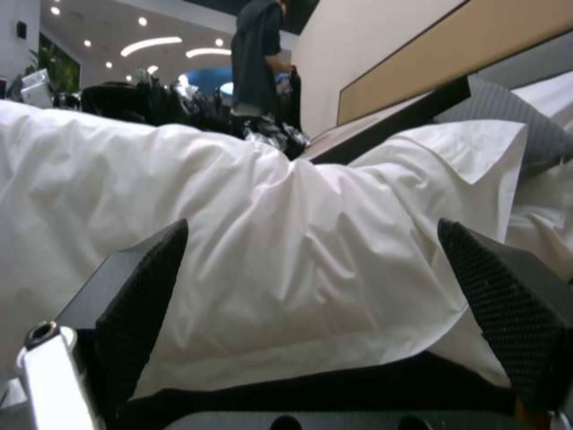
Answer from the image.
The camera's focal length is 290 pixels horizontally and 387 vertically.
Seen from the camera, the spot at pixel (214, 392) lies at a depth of 29 centimetres.
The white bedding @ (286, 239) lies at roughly 27 centimetres from the camera.
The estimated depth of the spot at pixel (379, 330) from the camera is 30 centimetres.
